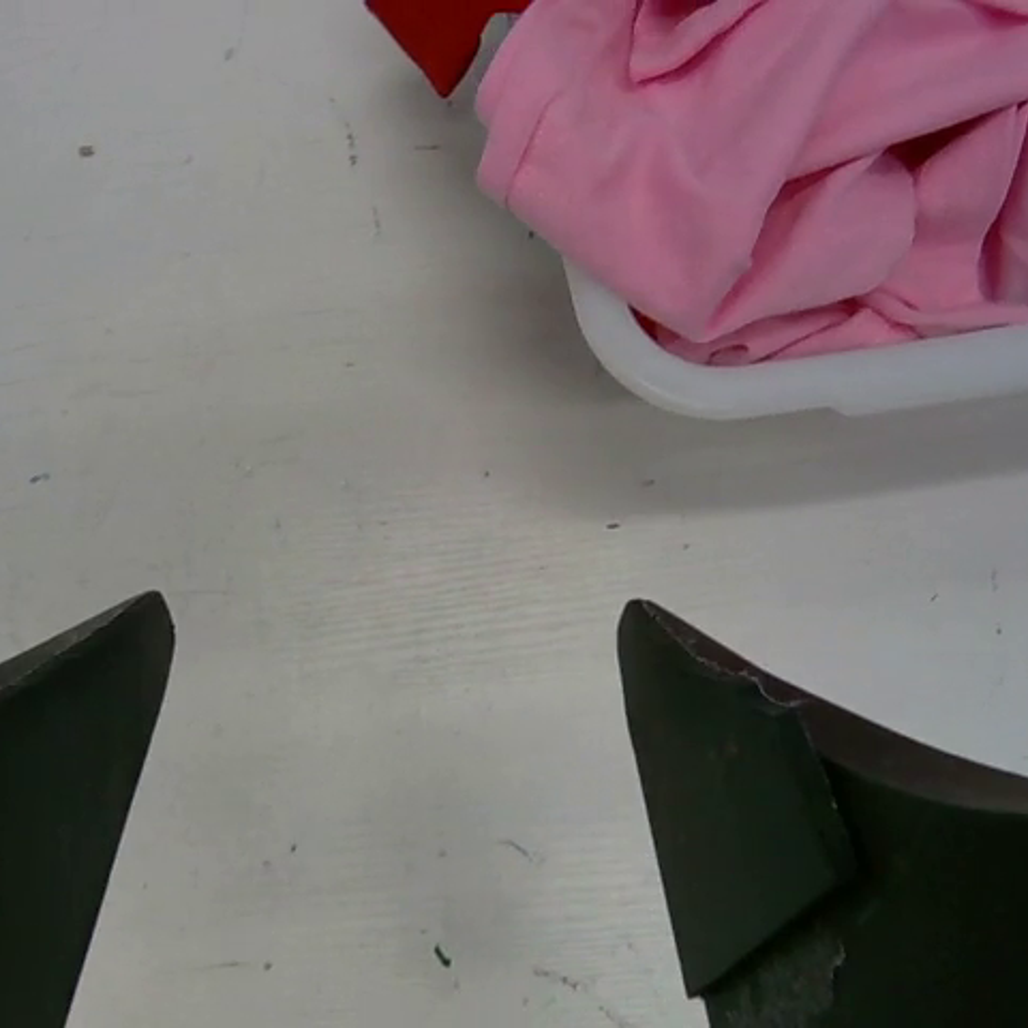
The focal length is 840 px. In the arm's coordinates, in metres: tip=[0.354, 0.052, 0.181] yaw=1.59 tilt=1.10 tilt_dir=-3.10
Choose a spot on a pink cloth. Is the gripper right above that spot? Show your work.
Pink cloth: pixel (791, 176)
Where the gripper would land: (433, 663)
Gap right in the image ≈ 0.098 m
Gap up in the image ≈ 0.120 m
Image right, in the arm's axes = (cos(yaw), sin(yaw)) = (cos(1.59), sin(1.59)) = (-0.019, 1.000)
Image up, in the arm's axes = (-sin(yaw), cos(yaw)) = (-1.000, -0.019)
Move = gap right × image right + gap up × image up = 0.098 × (-0.019, 1.000) + 0.120 × (-1.000, -0.019) = (-0.122, 0.096) m
Goal = tip + move = (0.354, 0.052) + (-0.122, 0.096) = (0.232, 0.148) m
Length of the move = √((-0.122)² + 0.096²) = 0.155 m
Lined up (within 0.02 m)? 0.155 ≥ 0.02, so no
